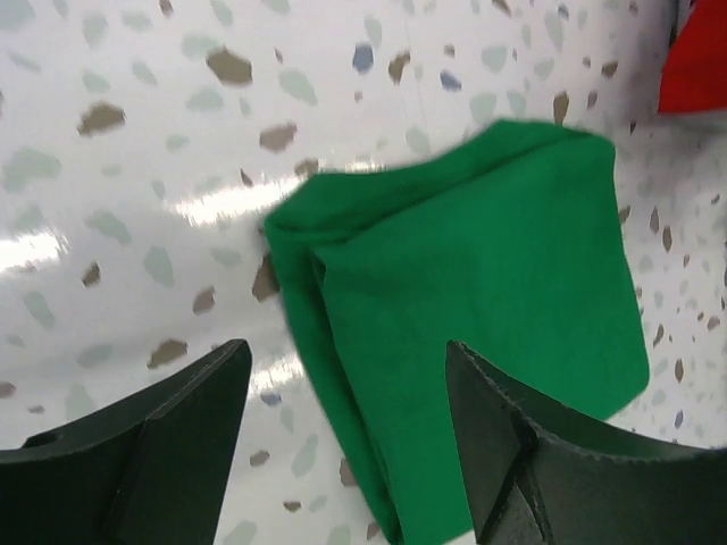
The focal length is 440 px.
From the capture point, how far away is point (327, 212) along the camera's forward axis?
0.756ft

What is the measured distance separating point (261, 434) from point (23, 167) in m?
0.164

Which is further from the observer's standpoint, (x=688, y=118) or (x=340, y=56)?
(x=688, y=118)

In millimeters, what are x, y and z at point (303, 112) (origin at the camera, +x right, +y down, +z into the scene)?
(-35, -85, 230)

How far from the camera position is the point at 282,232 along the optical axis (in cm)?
22.2

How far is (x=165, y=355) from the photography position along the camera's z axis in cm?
21.1

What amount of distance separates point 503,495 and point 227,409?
0.076 meters

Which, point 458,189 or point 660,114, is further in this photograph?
point 660,114

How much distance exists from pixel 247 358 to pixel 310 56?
16.5 cm

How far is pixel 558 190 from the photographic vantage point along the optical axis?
0.907ft

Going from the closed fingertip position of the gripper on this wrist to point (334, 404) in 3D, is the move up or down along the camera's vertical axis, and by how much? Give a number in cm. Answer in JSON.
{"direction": "down", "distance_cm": 4.7}

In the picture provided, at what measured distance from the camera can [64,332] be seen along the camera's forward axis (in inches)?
7.60

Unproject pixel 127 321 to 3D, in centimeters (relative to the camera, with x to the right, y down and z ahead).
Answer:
(-11.3, 2.1, 20.3)

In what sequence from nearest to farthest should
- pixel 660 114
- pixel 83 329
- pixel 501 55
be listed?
pixel 83 329, pixel 501 55, pixel 660 114

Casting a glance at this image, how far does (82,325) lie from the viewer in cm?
19.6

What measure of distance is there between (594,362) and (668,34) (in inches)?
10.55

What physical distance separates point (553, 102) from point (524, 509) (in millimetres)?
293

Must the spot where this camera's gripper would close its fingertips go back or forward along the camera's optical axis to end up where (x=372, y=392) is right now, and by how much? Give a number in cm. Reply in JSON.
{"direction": "forward", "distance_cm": 8.7}

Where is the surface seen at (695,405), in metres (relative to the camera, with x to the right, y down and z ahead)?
(0.300, 0.120, 0.404)

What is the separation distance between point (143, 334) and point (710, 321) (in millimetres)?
464

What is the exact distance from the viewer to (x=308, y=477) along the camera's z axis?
247mm

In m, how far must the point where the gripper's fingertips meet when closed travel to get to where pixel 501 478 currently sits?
0.070

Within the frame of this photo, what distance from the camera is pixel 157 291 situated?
20.8cm

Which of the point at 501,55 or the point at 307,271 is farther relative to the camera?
the point at 501,55

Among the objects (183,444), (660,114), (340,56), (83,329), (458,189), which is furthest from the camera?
(660,114)

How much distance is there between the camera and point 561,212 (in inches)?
11.06

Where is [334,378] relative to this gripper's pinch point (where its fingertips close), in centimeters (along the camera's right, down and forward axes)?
(-1.2, 3.2, 9.6)
